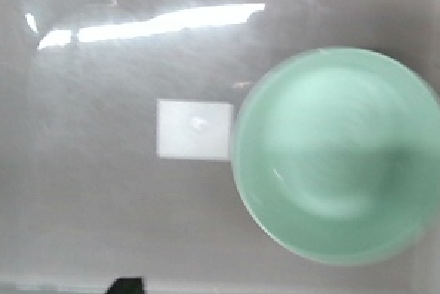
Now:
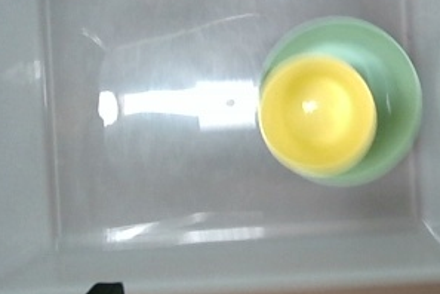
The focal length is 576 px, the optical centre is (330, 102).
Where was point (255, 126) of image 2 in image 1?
[229, 164]
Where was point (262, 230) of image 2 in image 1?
[226, 288]
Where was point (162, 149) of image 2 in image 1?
[106, 175]
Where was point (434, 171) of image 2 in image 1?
out of view
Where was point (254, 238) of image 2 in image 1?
out of view
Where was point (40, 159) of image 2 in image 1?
out of view
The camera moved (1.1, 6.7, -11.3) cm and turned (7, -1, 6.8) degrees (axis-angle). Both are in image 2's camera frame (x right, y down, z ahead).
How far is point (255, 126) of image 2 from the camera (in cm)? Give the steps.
Same point in image 1: (229, 164)
Lens distortion: small
Without the rotation = (229, 164) rotated by (-7, 1, -6.8) degrees = (250, 247)
Parallax in y = 247 - 126 = 121 px
Pixels from centre = 247 - 102 = 145 px
Depth = (focal length · move down - pixels from centre · move ahead) / parallax = (576 · 6.7 - 145 · (-11.3)) / 121 = (3859.2 - (-1638.5)) / 121 = 5497.7 / 121 = 45.4 cm
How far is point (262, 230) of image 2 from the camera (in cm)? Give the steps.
Same point in image 1: (226, 288)
Lens distortion: small
Without the rotation = (226, 288) rotated by (-7, 1, -6.8) degrees = (259, 380)
Parallax in y = 380 - 230 = 150 px
Pixels from centre = 380 - 102 = 278 px
Depth = (focal length · move down - pixels from centre · move ahead) / parallax = (576 · 6.7 - 278 · (-11.3)) / 150 = (3859.2 - (-3141.4)) / 150 = 7000.6 / 150 = 46.7 cm
